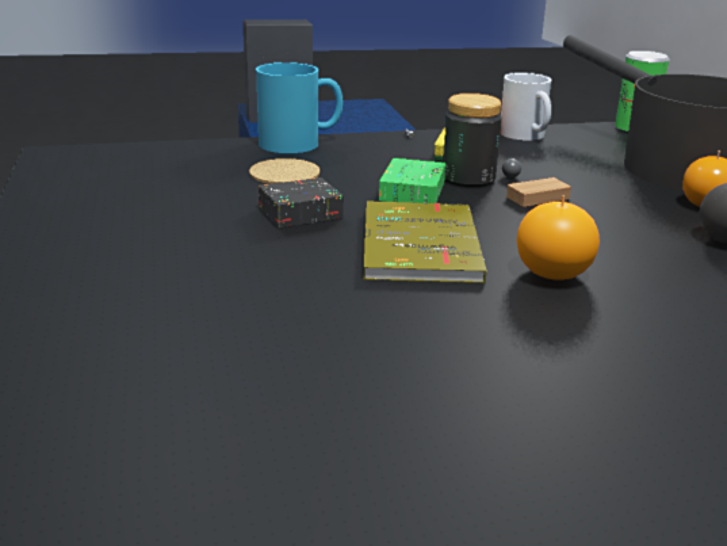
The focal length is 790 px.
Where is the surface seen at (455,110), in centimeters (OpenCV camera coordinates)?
(11.5, -20.3, 98.3)

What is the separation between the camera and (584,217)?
0.755 meters

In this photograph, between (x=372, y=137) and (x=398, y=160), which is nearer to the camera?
(x=398, y=160)

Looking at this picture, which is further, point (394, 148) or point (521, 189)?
point (394, 148)

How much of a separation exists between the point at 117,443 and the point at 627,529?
338 mm

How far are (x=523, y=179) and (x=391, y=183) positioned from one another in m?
0.205

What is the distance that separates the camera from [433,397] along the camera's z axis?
0.604 meters

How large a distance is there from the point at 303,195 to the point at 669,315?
0.409 metres

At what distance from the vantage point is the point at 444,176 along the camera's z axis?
40.53 inches

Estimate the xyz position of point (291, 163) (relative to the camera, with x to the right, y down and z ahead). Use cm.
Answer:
(-9.7, -14.8, 107.3)

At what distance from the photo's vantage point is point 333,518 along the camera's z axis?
0.491 meters

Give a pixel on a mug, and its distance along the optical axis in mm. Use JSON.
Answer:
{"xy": [291, 107], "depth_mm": 1095}

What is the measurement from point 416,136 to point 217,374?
26.96 inches

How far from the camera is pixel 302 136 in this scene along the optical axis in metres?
1.119

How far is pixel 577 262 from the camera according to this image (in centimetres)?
74.8

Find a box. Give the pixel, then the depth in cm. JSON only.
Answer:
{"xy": [412, 182], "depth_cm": 95.1}

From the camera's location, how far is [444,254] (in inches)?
31.59

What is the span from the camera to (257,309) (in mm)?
720

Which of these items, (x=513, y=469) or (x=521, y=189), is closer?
(x=513, y=469)
